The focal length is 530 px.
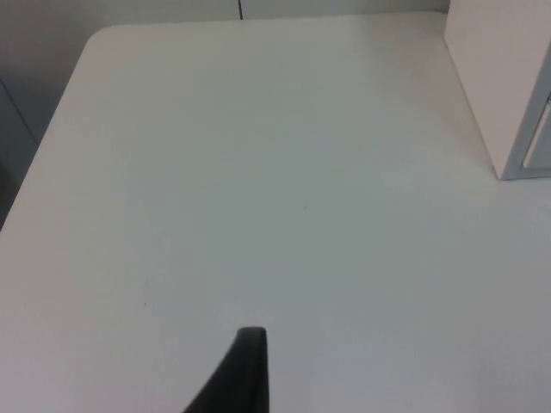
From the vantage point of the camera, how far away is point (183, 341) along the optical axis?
0.432m

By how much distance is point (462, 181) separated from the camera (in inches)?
20.80

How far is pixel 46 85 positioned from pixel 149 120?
0.331 m

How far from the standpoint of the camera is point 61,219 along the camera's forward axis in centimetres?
52.6

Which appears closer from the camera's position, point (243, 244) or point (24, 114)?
point (243, 244)

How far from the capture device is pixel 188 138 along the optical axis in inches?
23.43

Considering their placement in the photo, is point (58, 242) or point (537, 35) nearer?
point (537, 35)

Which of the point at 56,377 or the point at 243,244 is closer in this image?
the point at 56,377

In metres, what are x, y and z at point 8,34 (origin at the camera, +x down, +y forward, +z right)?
(-0.266, 0.779, -0.396)

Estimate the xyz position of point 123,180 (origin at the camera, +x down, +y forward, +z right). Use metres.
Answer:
(-0.038, 0.557, -0.163)

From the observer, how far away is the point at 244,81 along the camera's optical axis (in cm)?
65.7

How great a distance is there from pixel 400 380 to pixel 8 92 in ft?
2.532

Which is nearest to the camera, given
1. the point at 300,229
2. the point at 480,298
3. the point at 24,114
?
the point at 480,298

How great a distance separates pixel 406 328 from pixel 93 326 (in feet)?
0.850

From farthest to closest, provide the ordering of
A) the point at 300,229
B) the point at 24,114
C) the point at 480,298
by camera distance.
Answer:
the point at 24,114 > the point at 300,229 > the point at 480,298

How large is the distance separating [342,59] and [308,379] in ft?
1.393

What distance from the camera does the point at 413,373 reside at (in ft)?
1.324

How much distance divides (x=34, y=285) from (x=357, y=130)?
362 millimetres

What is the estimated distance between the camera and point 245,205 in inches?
20.66

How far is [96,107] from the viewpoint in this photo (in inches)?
25.19

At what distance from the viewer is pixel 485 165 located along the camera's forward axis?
0.541 m

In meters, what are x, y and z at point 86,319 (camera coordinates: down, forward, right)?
(0.088, 0.450, -0.163)

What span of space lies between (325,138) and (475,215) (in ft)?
0.588
